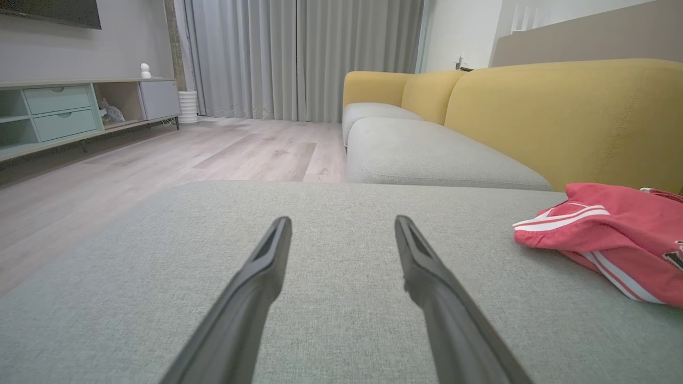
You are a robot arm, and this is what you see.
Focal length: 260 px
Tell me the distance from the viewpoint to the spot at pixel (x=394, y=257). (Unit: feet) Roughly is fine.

1 foot

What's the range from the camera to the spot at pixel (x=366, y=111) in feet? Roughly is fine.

7 feet

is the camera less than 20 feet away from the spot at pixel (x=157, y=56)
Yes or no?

yes

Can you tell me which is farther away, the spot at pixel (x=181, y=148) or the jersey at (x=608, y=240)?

the spot at pixel (x=181, y=148)

